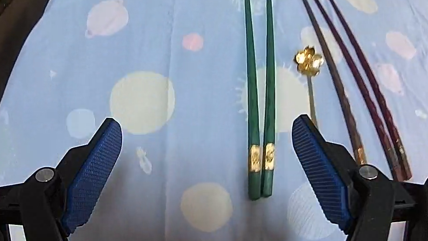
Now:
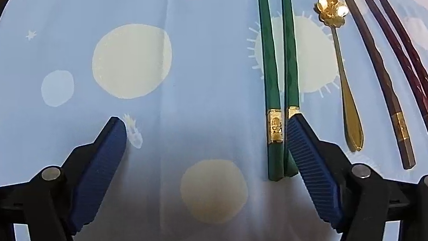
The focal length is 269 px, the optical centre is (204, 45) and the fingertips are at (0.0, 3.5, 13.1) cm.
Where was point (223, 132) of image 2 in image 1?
[214, 162]
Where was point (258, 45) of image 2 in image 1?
[244, 92]
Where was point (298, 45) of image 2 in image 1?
[277, 93]
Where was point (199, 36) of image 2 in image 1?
[196, 84]
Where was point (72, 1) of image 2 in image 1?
[88, 47]
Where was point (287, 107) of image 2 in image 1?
[265, 143]
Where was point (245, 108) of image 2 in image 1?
[232, 144]
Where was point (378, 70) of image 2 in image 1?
[345, 112]
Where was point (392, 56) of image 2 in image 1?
[360, 100]
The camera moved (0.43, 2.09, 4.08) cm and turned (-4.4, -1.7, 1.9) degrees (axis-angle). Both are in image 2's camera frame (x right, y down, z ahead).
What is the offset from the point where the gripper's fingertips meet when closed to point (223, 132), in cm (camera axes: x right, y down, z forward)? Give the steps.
In image 1: (214, 162)
Lens distortion: small
Corrected for the turn = (214, 162) rotated by (4.4, 1.7, -1.9) degrees = (225, 138)
Shift in y = 138 - 132 = 6 px, too small to triangulate
Depth by eye ≈ 14.0 cm
Right of the camera ≈ 1.0 cm
Down from the camera ≈ 4.7 cm
Offset = (right, down, depth) - fingertips = (1.0, 4.7, 14.0) - (0.0, 3.5, 13.1) = (1.0, 1.2, 0.9) cm
Would the fingertips close on that exact spot? maybe
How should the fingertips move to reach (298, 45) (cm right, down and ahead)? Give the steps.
In image 1: (277, 93)
Lens distortion: small
Corrected for the turn = (277, 93) rotated by (4.4, 1.7, -1.9) degrees = (286, 70)
Shift in y = 70 - 45 = 25 px
Pixels from centre = 70 - 45 = 25 px
Depth = (focal length · move down - pixels from centre · move ahead) / shift = (269 · 2.09 - 25 · 4.08) / 25 = (562.21 - 102) / 25 = 460.21 / 25 = 18.4 cm
Right of the camera ≈ 6.7 cm
Down from the camera ≈ 0.0 cm
Offset = (right, down, depth) - fingertips = (6.7, 0.0, 18.4) - (0.0, 3.5, 13.1) = (6.7, -3.5, 5.3) cm
Would the fingertips close on that exact spot? no
